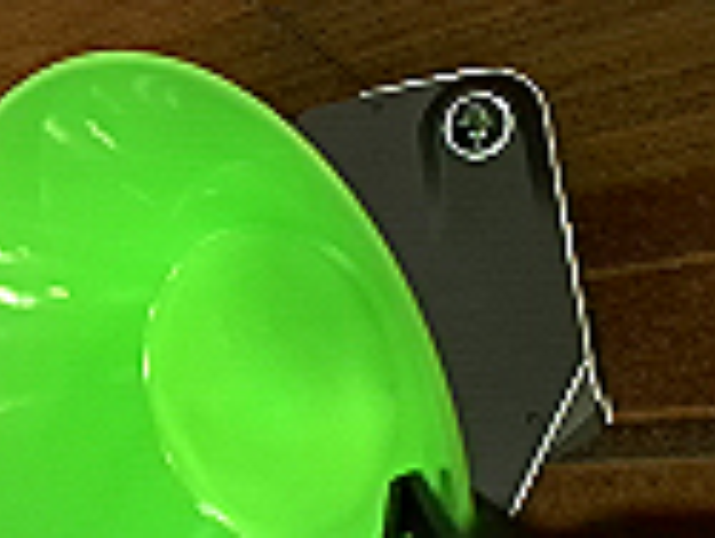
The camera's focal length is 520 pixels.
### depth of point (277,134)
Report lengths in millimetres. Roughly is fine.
Around 117 millimetres.

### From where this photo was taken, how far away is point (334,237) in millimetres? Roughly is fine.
The depth is 141 millimetres.

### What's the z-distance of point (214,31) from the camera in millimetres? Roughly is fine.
About 828 millimetres.

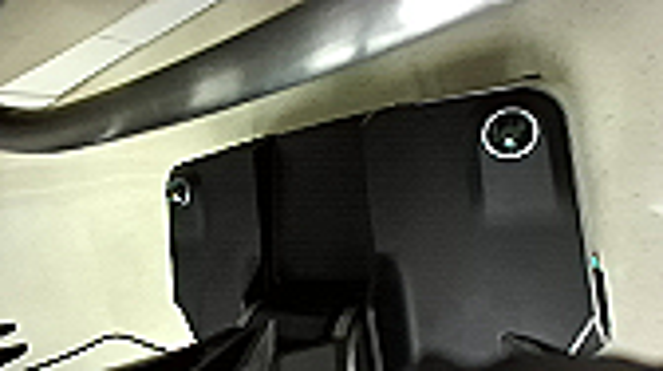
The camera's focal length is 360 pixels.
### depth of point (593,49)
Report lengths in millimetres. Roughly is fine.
Around 557 millimetres.

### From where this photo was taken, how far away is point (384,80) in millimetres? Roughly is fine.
The depth is 726 millimetres.

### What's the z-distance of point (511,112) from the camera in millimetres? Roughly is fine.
About 381 millimetres.

